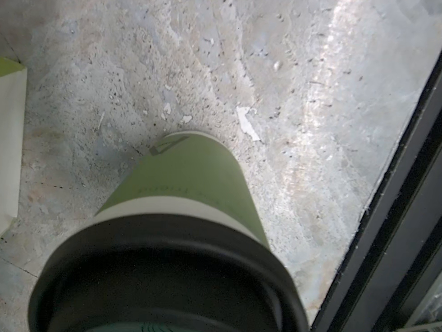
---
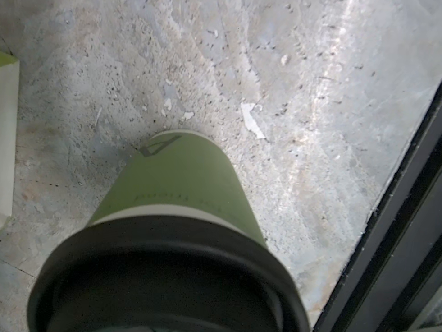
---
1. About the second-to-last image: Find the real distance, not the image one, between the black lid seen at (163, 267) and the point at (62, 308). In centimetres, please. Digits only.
2.9
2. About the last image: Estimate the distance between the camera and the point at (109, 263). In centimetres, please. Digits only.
7.2
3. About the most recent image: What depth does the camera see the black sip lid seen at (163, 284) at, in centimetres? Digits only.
6.8
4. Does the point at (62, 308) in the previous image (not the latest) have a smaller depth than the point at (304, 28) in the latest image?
Yes
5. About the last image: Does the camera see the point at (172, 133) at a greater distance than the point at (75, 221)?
No
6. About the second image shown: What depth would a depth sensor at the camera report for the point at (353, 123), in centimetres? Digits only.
18.3
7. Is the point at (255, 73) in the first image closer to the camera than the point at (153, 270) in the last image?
No
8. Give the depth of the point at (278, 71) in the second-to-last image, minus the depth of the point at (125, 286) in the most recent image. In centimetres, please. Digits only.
11.0
